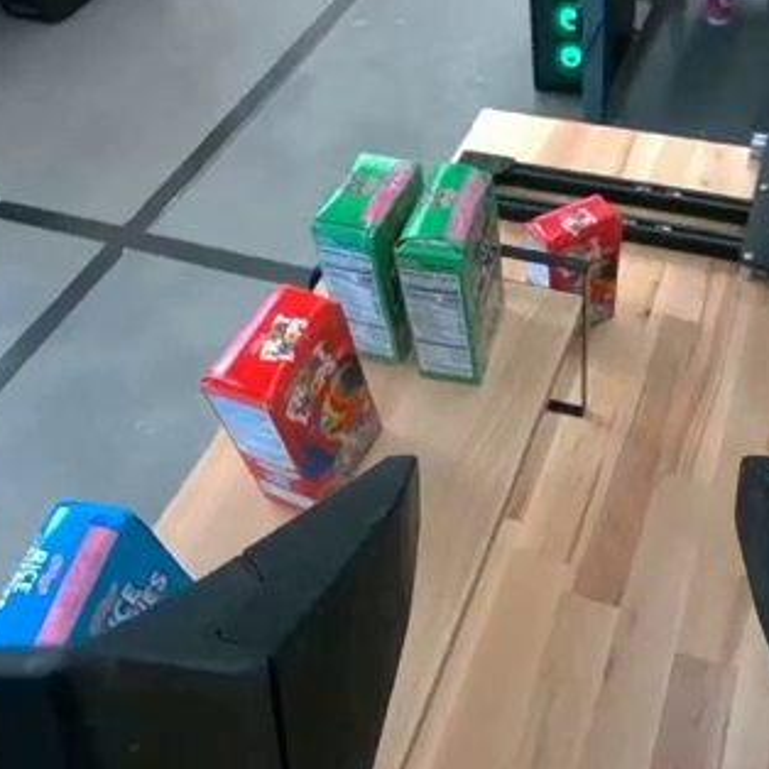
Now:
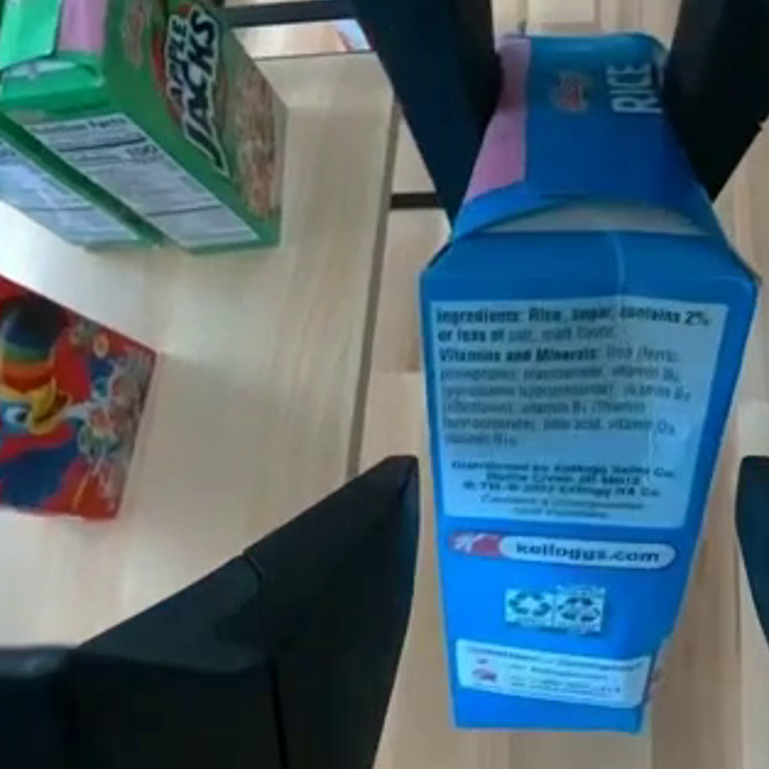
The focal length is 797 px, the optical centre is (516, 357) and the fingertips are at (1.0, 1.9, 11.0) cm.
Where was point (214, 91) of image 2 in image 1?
[486, 283]
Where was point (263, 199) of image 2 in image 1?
[483, 354]
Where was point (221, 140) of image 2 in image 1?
[481, 311]
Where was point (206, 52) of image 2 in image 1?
[490, 262]
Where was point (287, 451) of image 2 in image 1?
[458, 507]
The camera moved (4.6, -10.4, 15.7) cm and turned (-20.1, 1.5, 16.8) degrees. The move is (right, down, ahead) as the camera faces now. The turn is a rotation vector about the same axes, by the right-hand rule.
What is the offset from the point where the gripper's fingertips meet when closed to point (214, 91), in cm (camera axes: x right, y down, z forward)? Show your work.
Match in image 1: (486, 283)
Lens distortion: small
With the camera's turn undone = (486, 283) rotated by (20.1, -1.5, -16.8) degrees = (395, 0)
Shift in x = 395 - 214 = 181 px
Pixels from centre = 395 - 516 = -121 px
Depth = (focal length × move right - pixels from centre × move ahead) / shift = (797 × 4.6 - (-121) × 15.7) / 181 = (3666.2 - (-1899.7)) / 181 = 5565.9 / 181 = 30.8 cm
Right of the camera = (x - centre x) × depth / focal length = (214 - 516) × 30.8 / 797 = -11.7 cm
Down from the camera = (y - centre y) × depth / focal length = (91 - 357) × 30.8 / 797 = -10.3 cm
Offset = (right, down, depth) - fingertips = (-11.7, -10.3, 30.8) - (1.0, 1.9, 11.0) = (-12.7, -12.2, 19.8) cm
Between the fingers? no
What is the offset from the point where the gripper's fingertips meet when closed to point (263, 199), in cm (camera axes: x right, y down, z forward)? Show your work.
Match in image 1: (483, 354)
Lens distortion: small
With the camera's turn undone = (483, 354) rotated by (20.1, -1.5, -16.8) degrees = (417, 80)
Shift in x = 417 - 263 = 154 px
Pixels from centre = 417 - 516 = -99 px
Depth = (focal length × move right - pixels from centre × move ahead) / shift = (797 × 4.6 - (-99) × 15.7) / 154 = (3666.2 - (-1554.3)) / 154 = 5220.5 / 154 = 33.9 cm
Right of the camera = (x - centre x) × depth / focal length = (263 - 516) × 33.9 / 797 = -10.8 cm
Down from the camera = (y - centre y) × depth / focal length = (199 - 357) × 33.9 / 797 = -6.7 cm
Offset = (right, down, depth) - fingertips = (-10.8, -6.7, 33.9) - (1.0, 1.9, 11.0) = (-11.8, -8.6, 22.9) cm
Between the fingers? no
